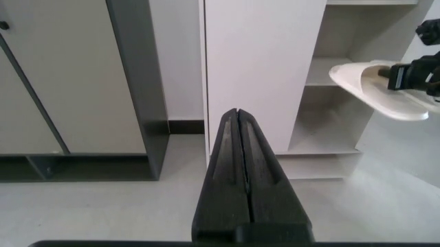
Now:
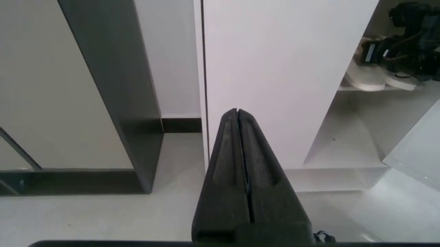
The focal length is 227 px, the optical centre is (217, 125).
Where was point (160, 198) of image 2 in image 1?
[167, 185]
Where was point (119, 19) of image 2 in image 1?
[143, 32]
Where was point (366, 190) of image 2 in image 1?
[347, 178]
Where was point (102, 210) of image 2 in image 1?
[116, 194]
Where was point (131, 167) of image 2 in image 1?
[145, 152]
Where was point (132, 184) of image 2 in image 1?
[143, 172]
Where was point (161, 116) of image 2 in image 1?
[168, 118]
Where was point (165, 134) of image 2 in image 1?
[170, 135]
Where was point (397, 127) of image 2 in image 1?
[362, 117]
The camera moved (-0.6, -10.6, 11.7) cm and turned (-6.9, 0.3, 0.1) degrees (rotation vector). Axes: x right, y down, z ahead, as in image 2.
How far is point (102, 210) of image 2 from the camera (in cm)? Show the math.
Match in image 1: (116, 194)
Lens distortion: small
Corrected for the turn = (116, 194) rotated by (6.9, -0.3, -0.1) degrees = (118, 165)
Parallax in y = 165 − 210 = -45 px
Pixels from centre = 165 − 125 = 40 px
Depth = (focal length × move down − pixels from centre × move ahead) ÷ parallax = (227 × (-10.6) − 40 × 11.7) ÷ (-45) = (-2406.2 − 468) ÷ (-45) = -2874.2 ÷ (-45) = 63.9 cm
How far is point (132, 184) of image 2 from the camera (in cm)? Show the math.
Match in image 1: (143, 172)
Lens distortion: small
Corrected for the turn = (143, 172) rotated by (6.9, -0.3, -0.1) degrees = (143, 144)
Parallax in y = 144 − 184 = -40 px
Pixels from centre = 144 − 125 = 19 px
Depth = (focal length × move down − pixels from centre × move ahead) ÷ parallax = (227 × (-10.6) − 19 × 11.7) ÷ (-40) = (-2406.2 − 222.3) ÷ (-40) = -2628.5 ÷ (-40) = 65.7 cm
